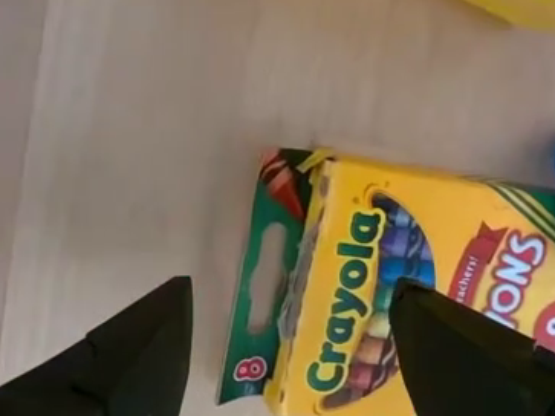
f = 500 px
Where along the depth axis is the yellow-green crayon box at 456,224, counting from the camera? ~131 mm
Estimate how far from the lens the spot at 80,35 is. ~104 mm
Guess how far the spot at 289,335 is from the lens. ~128 mm
Give me the depth of the spot at 314,233. ~123 mm
What depth does the camera see the spot at 89,57 at? ~106 mm
Give me the direct distance from the yellow-green crayon box at 456,224 to the spot at 26,305. ~109 mm
Tell me the distance from the viewpoint to the spot at 191,172. ~117 mm
What's the camera's distance to the spot at 26,305? ~115 mm
